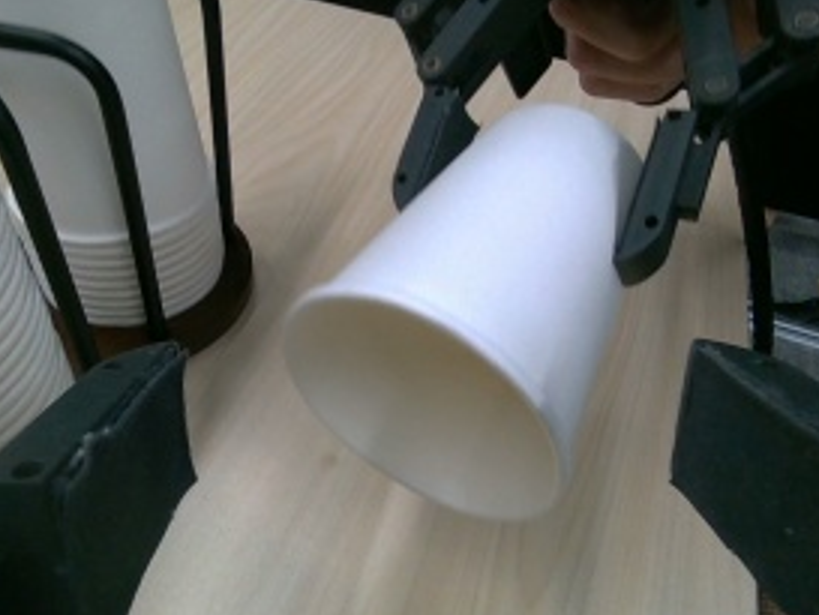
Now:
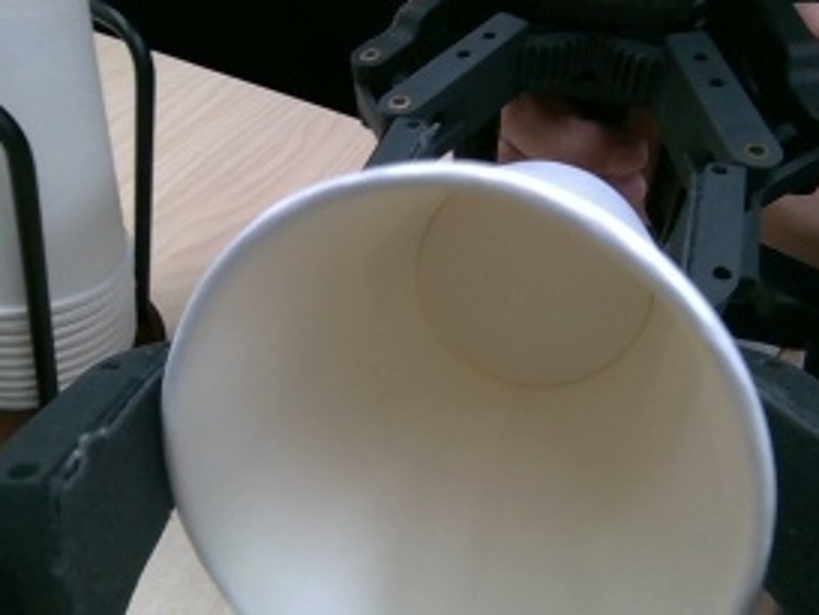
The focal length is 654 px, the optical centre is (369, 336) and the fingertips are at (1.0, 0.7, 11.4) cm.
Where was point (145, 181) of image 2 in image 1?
[220, 112]
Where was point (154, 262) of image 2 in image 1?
[236, 188]
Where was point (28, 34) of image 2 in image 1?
out of view
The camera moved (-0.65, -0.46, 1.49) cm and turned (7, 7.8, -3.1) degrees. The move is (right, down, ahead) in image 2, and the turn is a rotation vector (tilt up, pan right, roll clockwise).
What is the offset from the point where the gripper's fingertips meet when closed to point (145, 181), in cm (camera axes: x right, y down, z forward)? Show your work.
In image 1: (220, 112)
Lens distortion: small
Corrected for the turn = (220, 112) rotated by (-7, -7.8, 3.1) degrees = (140, 181)
Disparity in x = 140 - 145 = -5 px, too small to triangulate
Depth by eye ≈ 23.7 cm
Right of the camera = (x - centre x) · depth / focal length = (145 - 369) · 23.7 / 654 = -8.1 cm
Down from the camera = (y - centre y) · depth / focal length = (181 - 336) · 23.7 / 654 = -5.6 cm
Offset = (right, down, depth) - fingertips = (-8.1, -5.6, 23.7) - (1.0, 0.7, 11.4) = (-9.1, -6.3, 12.3) cm
If I closed now, would that point be between the fingertips? no
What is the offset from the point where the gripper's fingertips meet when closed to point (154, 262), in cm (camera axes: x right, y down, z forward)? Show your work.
In image 1: (236, 188)
Lens distortion: small
Corrected for the turn = (236, 188) rotated by (-7, -7.8, 3.1) degrees = (150, 257)
Disparity in y = 257 - 262 = -5 px, too small to triangulate
Depth by eye ≈ 32.4 cm
Right of the camera = (x - centre x) · depth / focal length = (154 - 369) · 32.4 / 654 = -10.7 cm
Down from the camera = (y - centre y) · depth / focal length = (262 - 336) · 32.4 / 654 = -3.7 cm
Offset = (right, down, depth) - fingertips = (-10.7, -3.7, 32.4) - (1.0, 0.7, 11.4) = (-11.7, -4.4, 21.0) cm
If I closed now, would that point be between the fingertips? no
